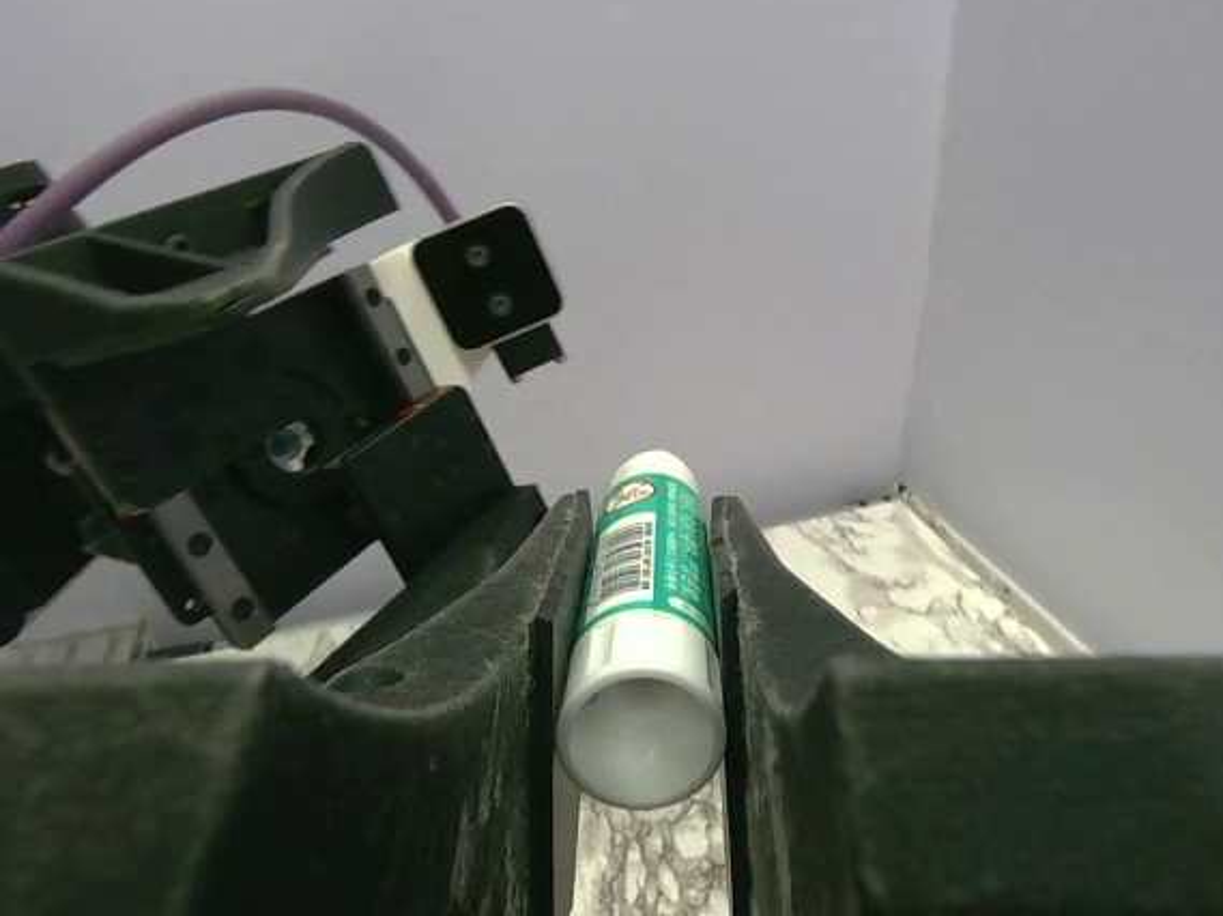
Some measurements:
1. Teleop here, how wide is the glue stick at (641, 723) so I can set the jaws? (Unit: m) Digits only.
0.017
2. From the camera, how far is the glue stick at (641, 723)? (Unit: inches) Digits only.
3.8
